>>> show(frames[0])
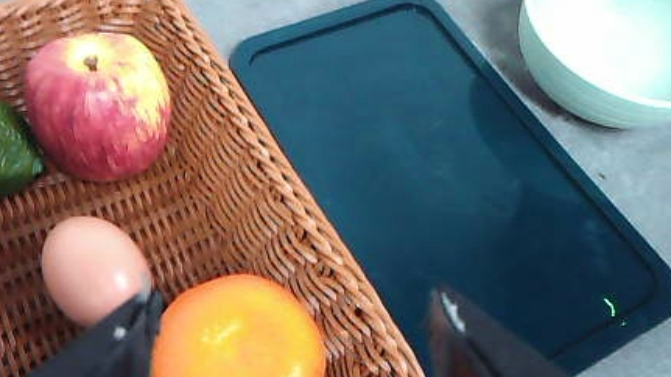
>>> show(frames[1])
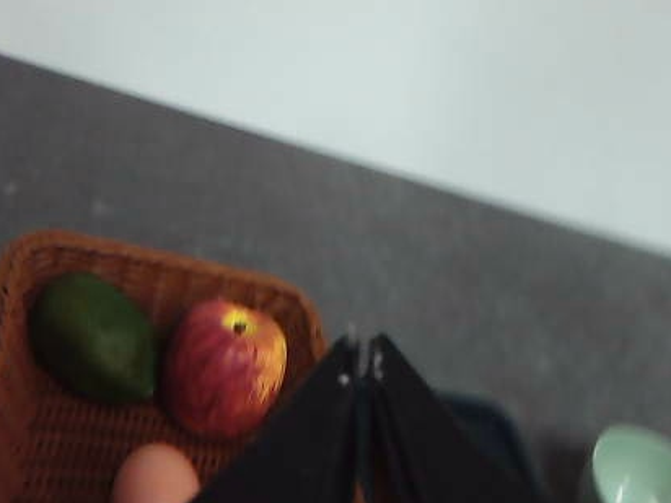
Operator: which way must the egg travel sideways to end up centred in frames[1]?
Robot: right
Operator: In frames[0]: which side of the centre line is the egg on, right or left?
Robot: left
